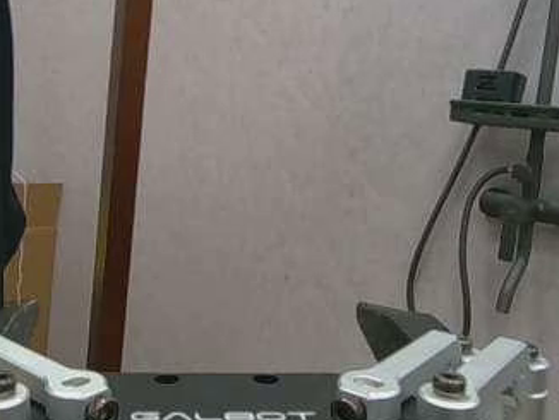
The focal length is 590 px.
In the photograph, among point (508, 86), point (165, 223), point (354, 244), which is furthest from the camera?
point (165, 223)

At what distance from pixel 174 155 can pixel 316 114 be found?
0.436 metres

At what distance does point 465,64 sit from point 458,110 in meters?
0.129

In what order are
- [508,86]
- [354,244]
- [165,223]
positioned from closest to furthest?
[508,86] < [354,244] < [165,223]

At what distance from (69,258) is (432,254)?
107.9 centimetres

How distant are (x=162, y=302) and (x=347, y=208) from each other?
621 millimetres

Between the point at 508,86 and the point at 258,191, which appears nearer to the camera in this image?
the point at 508,86

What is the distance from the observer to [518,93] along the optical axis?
1.079m

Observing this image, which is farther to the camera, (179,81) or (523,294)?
(179,81)

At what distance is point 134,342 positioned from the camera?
170.3cm

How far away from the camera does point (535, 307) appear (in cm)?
115.9

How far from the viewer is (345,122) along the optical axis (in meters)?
1.301

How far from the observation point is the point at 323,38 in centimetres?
130.3

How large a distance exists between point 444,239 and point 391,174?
15.9cm

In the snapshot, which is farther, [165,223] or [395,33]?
[165,223]

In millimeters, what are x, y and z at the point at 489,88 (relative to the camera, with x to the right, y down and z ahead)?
(353, -213, 1070)

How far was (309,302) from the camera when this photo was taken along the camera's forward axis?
1.398 m

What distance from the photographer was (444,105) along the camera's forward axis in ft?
3.912

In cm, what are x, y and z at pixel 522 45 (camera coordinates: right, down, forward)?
(42.6, -29.8, 111.4)

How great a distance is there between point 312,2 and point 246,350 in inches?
33.14

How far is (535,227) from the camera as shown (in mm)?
1143

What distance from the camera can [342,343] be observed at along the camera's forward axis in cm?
136.9

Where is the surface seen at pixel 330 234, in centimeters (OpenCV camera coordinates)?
(10.5, 4.7, 135.2)
